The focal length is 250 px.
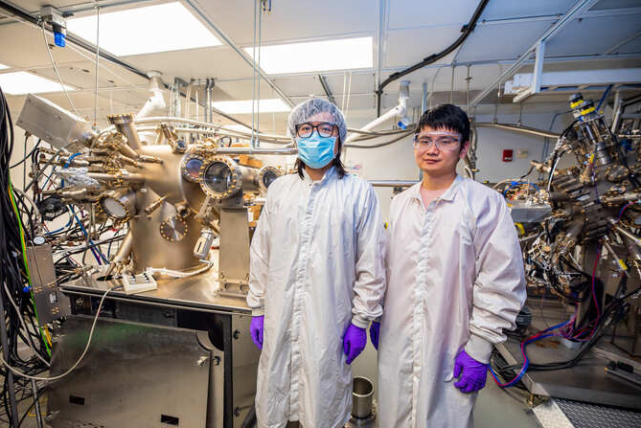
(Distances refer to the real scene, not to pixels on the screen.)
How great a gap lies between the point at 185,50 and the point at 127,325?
2.01 m

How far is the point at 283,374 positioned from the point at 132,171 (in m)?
1.46

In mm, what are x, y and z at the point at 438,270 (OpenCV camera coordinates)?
(443, 212, 939)

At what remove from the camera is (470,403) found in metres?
0.92

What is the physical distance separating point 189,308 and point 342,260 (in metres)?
0.83

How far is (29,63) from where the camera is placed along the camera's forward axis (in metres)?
2.29

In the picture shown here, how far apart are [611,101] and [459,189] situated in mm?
3991

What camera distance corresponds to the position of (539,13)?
5.25 feet

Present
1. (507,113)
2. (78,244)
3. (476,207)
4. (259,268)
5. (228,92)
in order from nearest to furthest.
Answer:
1. (476,207)
2. (259,268)
3. (78,244)
4. (228,92)
5. (507,113)

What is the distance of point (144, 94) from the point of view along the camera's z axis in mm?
2982

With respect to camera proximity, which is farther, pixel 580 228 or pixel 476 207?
pixel 580 228

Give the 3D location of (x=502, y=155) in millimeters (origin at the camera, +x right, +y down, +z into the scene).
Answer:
(2863, -918, 3929)

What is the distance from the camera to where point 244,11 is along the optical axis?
5.18 ft

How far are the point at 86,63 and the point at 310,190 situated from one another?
269cm

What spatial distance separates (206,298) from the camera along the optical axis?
1.28m

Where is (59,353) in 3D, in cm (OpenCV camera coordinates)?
(-138, 74, 133)

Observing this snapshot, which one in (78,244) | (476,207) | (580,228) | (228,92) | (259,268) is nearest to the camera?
(476,207)

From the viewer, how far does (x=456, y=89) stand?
114 inches

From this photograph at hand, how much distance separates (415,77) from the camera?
2508 millimetres

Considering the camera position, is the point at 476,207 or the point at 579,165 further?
the point at 579,165

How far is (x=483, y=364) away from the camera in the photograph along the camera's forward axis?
34.5 inches

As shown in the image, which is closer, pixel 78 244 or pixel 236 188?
pixel 236 188

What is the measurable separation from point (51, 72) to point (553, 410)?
4.88 meters
